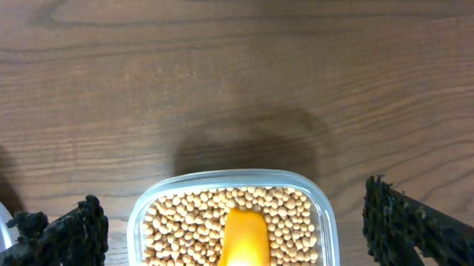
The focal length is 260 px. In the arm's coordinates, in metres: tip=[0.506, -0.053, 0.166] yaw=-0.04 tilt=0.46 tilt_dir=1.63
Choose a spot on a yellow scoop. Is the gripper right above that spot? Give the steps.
Yellow scoop: pixel (246, 252)
Spot straight below the gripper: (232, 169)
Offset right in the picture ≈ 0.010 m
Offset up in the picture ≈ -0.057 m
Picture right, in the arm's axes = (cos(yaw), sin(yaw)) = (cos(-0.04), sin(-0.04)) = (0.999, -0.040)
Picture up, in the arm's axes = (-sin(yaw), cos(yaw)) = (0.040, 0.999)
Move = offset right · picture right + offset up · picture up = 0.010 · (0.999, -0.040) + (-0.057) · (0.040, 0.999) = (0.008, -0.057) m
New position = tip + move = (0.506, -0.053) + (0.008, -0.057) = (0.514, -0.110) m
Distance to move = √(0.008² + (-0.057)²) = 0.058 m
Lined up (within 0.02 m)? 0.058 ≥ 0.02, so no
